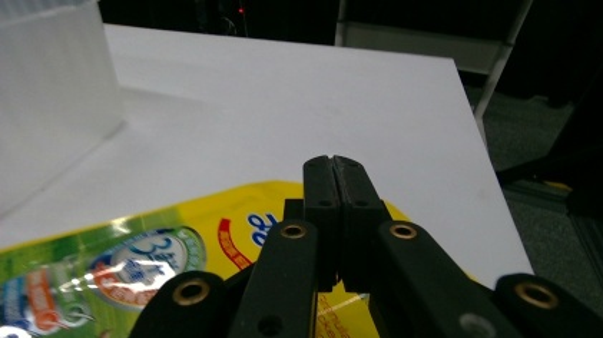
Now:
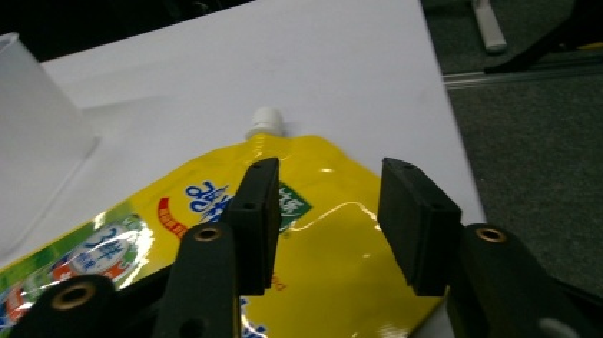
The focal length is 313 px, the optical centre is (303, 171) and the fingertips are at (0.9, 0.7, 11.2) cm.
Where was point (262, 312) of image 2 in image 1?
out of view
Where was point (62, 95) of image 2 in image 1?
[111, 63]
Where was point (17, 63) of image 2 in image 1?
[87, 18]
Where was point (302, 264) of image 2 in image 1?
out of view
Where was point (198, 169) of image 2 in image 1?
[259, 197]
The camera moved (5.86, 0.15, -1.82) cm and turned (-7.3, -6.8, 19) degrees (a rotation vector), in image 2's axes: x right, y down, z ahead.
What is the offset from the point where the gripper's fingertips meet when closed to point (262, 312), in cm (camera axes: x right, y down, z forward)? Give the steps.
Match in image 1: out of view, so can't triangulate
Depth by eye ≈ 12.0 cm
Right of the camera = (x − centre x) × depth ÷ focal length = (262 − 303) × 12.0 ÷ 313 = -1.6 cm
Down from the camera = (y − centre y) × depth ÷ focal length = (312 − 171) × 12.0 ÷ 313 = 5.4 cm
From the fingertips = (right, down, depth) − fingertips = (-1.6, 5.4, 12.0) − (0.9, 0.7, 11.2) = (-2.5, 4.7, 0.8) cm
Between the fingers? no
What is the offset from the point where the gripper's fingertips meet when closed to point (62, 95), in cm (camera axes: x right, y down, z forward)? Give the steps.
Match in image 1: (111, 63)
Lens distortion: small
Corrected for the turn = (111, 63) rotated by (7.3, 6.8, -19) degrees = (123, 88)
Parallax in x = 123 − 62 = 61 px
Pixels from centre = 123 − 303 = -180 px
Depth = (focal length × move right − pixels from centre × move ahead) ÷ parallax = (313 × 5.86 − (-180) × (-1.82)) ÷ 61 = (1834.18 − 327.6) ÷ 61 = 1506.58 ÷ 61 = 24.7 cm
Right of the camera ≈ -19.3 cm
Down from the camera ≈ -6.1 cm
From the fingertips = (right, down, depth) − fingertips = (-19.3, -6.1, 24.7) − (0.9, 0.7, 11.2) = (-20.2, -6.8, 13.5) cm
Between the fingers? no
